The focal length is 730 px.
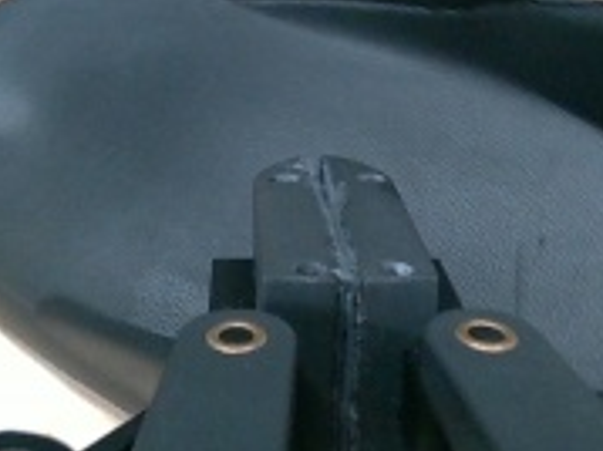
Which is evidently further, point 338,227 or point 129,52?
point 129,52

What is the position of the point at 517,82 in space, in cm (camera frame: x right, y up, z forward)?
(4.6, 3.1, 15.9)

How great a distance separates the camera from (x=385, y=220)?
3.62 inches

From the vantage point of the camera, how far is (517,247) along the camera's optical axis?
140 mm

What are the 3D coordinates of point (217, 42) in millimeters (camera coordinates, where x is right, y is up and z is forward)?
(-21, 45, 178)

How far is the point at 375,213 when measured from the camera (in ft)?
0.309

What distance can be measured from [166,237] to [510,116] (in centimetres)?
7.8

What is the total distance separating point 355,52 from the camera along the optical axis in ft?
0.567

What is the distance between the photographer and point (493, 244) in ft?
0.466

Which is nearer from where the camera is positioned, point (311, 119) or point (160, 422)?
point (160, 422)

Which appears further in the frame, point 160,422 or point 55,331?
point 55,331

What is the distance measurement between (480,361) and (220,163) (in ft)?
0.340

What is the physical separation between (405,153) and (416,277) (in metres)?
0.083

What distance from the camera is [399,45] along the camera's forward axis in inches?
6.71

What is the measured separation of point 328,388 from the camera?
84 mm

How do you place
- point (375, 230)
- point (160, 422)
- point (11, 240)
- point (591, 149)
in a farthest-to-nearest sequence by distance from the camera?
point (11, 240), point (591, 149), point (375, 230), point (160, 422)

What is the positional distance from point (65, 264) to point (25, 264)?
0.035 ft

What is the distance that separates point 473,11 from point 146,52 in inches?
3.06

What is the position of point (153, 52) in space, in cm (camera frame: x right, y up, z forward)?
(-3.6, 4.3, 17.6)

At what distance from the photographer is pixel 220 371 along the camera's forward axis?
0.068 m

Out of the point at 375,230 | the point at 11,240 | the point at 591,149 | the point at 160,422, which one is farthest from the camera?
the point at 11,240

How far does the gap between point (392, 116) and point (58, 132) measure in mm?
79

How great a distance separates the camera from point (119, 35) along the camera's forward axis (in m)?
0.179
